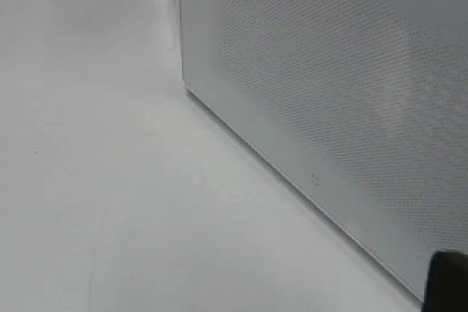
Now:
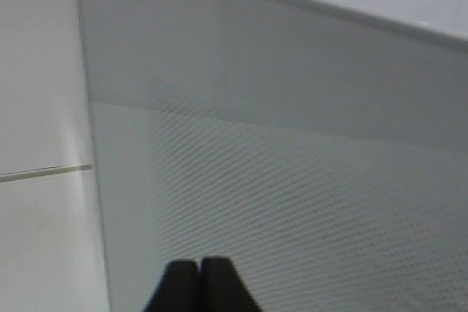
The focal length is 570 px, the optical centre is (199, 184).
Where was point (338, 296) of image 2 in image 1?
[305, 21]
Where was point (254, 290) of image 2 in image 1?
[264, 26]
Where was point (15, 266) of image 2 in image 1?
[116, 34]
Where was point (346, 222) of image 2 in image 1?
out of view
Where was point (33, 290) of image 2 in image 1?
[128, 51]
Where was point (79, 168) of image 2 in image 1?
out of view
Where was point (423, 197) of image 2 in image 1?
out of view
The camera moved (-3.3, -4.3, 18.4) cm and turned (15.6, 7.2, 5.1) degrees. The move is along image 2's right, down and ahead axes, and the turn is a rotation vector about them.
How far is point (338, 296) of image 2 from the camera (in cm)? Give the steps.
Match in image 1: (305, 21)
Lens distortion: small
Without the rotation = (305, 21) rotated by (-15.6, -7.2, -5.1) degrees = (222, 176)
Shift in y = 176 − 296 = -120 px
Pixels from centre = 176 − 184 = -8 px
Depth = (focal length × move down − pixels from centre × move ahead) / shift = (570 × (-4.3) − (-8) × 18.4) / (-120) = (-2451 − (-147.2)) / (-120) = -2303.8 / (-120) = 19.2 cm
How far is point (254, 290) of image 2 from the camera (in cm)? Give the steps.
Match in image 1: (264, 26)
Lens distortion: small
Without the rotation = (264, 26) rotated by (-15.6, -7.2, -5.1) degrees = (184, 184)
Shift in y = 184 − 290 = -106 px
Pixels from centre = 184 − 184 = 0 px
Depth = (focal length × move down − pixels from centre × move ahead) / shift = (570 × (-4.3) − 0 × 18.4) / (-106) = (-2451 − 0) / (-106) = -2451 / (-106) = 23.1 cm
